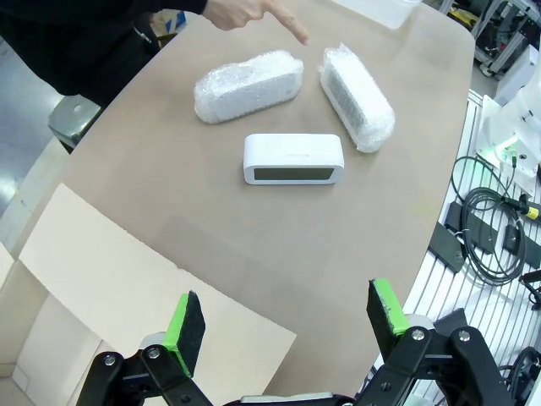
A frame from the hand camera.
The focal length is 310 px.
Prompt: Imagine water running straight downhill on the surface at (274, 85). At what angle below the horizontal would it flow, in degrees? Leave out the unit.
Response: 88

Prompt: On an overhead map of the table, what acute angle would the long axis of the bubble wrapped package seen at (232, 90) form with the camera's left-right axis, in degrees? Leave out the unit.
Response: 24

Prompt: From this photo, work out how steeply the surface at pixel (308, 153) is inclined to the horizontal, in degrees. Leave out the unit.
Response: 0

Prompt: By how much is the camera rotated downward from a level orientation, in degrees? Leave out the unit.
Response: 72

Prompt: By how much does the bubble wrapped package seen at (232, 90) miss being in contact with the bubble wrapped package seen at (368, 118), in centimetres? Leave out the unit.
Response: 3.5

